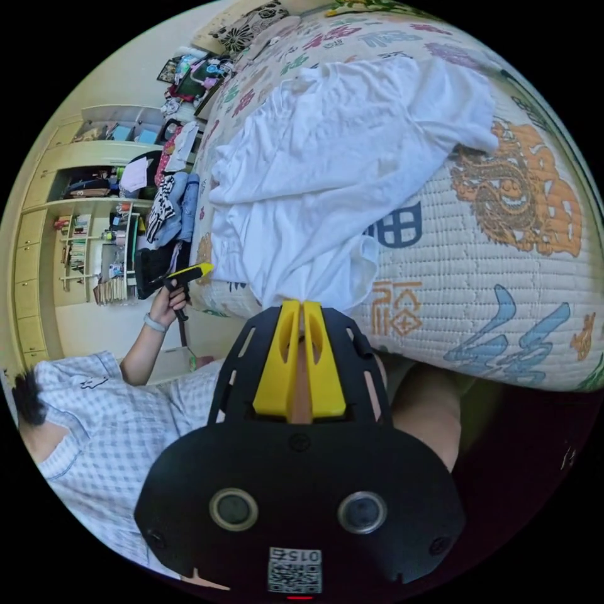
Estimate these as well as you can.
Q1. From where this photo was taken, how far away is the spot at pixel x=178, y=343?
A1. approximately 97.4in

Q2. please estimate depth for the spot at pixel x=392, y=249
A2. approximately 5.7in

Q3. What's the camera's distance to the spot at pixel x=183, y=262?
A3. approximately 22.3in

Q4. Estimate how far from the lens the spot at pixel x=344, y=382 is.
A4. approximately 2.6in

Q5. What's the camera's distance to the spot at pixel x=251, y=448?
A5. approximately 1.7in

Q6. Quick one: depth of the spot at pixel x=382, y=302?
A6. approximately 6.3in

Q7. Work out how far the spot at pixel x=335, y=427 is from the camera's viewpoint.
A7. approximately 1.9in

